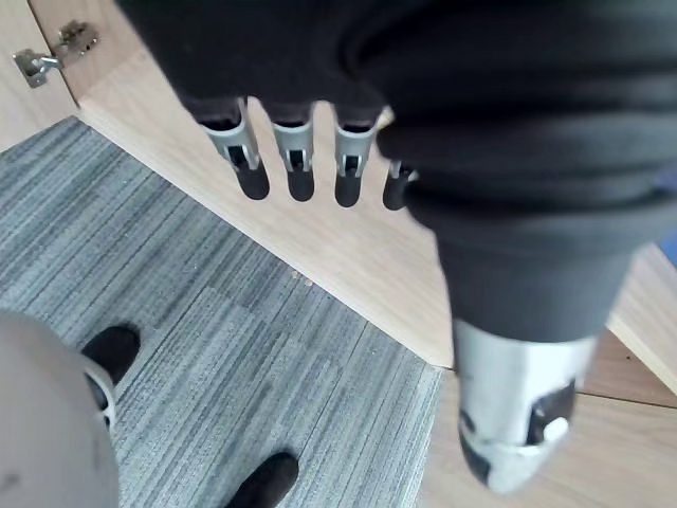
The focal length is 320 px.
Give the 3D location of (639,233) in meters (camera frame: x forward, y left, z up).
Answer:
(0.042, -0.038, 0.004)

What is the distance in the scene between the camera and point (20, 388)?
0.474ft

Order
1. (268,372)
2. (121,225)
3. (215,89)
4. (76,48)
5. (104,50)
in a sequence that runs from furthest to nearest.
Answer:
(268,372)
(121,225)
(104,50)
(76,48)
(215,89)

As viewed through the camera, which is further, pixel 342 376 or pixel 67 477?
pixel 342 376

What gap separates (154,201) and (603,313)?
2.050ft

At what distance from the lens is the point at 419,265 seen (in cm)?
68.5

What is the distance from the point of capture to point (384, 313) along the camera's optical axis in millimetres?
646

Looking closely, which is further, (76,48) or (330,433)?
(330,433)

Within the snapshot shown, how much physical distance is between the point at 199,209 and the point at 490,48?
0.610 meters

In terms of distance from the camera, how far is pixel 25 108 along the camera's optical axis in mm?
394

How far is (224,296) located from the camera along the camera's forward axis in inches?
22.52

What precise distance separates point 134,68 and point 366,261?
488 mm

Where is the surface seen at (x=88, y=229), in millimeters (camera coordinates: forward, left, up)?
(498, 404, 51)

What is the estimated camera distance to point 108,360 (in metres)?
0.466

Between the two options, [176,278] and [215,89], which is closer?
[215,89]

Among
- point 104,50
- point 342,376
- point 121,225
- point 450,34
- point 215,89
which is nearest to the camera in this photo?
point 450,34

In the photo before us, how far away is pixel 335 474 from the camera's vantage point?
0.617 metres

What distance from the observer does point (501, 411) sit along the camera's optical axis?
0.197 feet

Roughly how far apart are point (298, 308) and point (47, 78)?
47.9cm

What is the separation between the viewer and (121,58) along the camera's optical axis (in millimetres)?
465

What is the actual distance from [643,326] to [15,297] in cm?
77.4

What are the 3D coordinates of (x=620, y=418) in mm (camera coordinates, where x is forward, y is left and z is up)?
(419, -359, -206)

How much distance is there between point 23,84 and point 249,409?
1.790 ft
